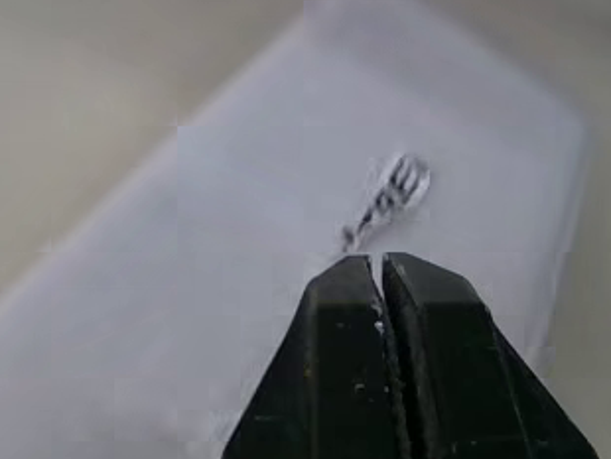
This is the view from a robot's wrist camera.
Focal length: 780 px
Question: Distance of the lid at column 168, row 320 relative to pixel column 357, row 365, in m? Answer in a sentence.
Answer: The vector from pixel column 357, row 365 to the lid at column 168, row 320 has a length of 0.071 m.

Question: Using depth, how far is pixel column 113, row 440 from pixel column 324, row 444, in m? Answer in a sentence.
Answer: From pixel column 113, row 440 to pixel column 324, row 444 it is 0.064 m.

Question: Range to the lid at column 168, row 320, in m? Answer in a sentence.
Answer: Relative to the camera, the lid at column 168, row 320 sits at a depth of 0.135 m.

